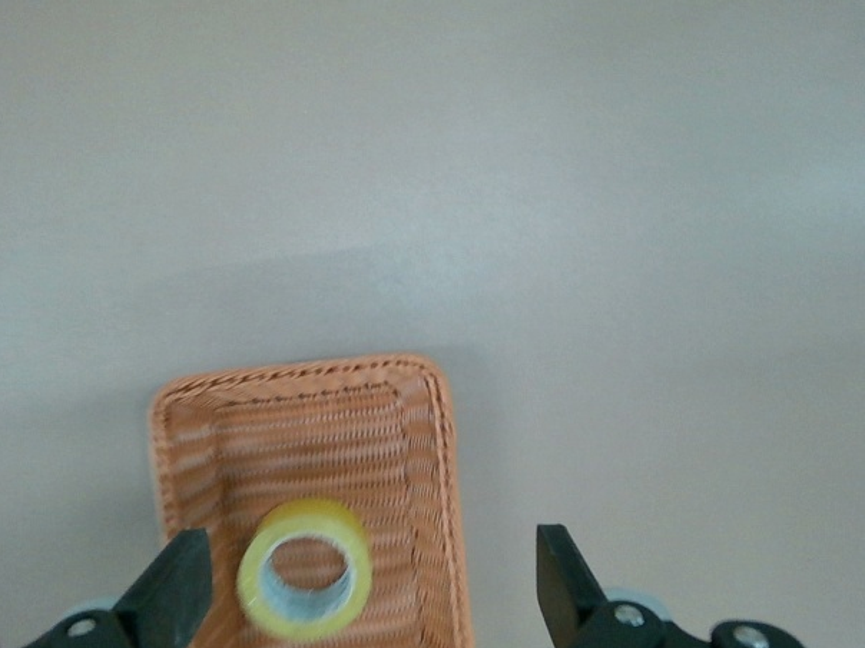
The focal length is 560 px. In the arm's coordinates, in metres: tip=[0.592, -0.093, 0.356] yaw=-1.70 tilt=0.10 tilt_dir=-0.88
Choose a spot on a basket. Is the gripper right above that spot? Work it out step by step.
Basket: at (443, 461)
Where the gripper would land: (368, 386)
Offset right in the image ~ 0.059 m
Offset up in the image ~ -0.057 m
Image right, in the arm's axes = (cos(yaw), sin(yaw)) = (cos(-1.70), sin(-1.70)) = (-0.129, -0.992)
Image up, in the arm's axes = (-sin(yaw), cos(yaw)) = (0.992, -0.129)
Move = offset right * image right + offset up * image up = 0.059 * (-0.129, -0.992) + (-0.057) * (0.992, -0.129) = (-0.064, -0.051) m
Target = tip + move = (0.592, -0.093) + (-0.064, -0.051) = (0.528, -0.144) m
Distance to move = sqrt((-0.064)**2 + (-0.051)**2) = 0.082 m
Lined up (within 0.02 m)? 0.082 >= 0.02, so no
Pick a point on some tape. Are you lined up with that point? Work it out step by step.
Tape: at (307, 570)
Where the gripper would land: (368, 386)
Offset right in the image ~ -0.059 m
Offset up in the image ~ -0.166 m
Image right, in the arm's axes = (cos(yaw), sin(yaw)) = (cos(-1.70), sin(-1.70)) = (-0.129, -0.992)
Image up, in the arm's axes = (-sin(yaw), cos(yaw)) = (0.992, -0.129)
Move = offset right * image right + offset up * image up = -0.059 * (-0.129, -0.992) + (-0.166) * (0.992, -0.129) = (-0.157, 0.080) m
Target = tip + move = (0.592, -0.093) + (-0.157, 0.080) = (0.435, -0.013) m
Distance to move = sqrt((-0.157)**2 + 0.080**2) = 0.176 m
Lined up (within 0.02 m)? 0.176 >= 0.02, so no
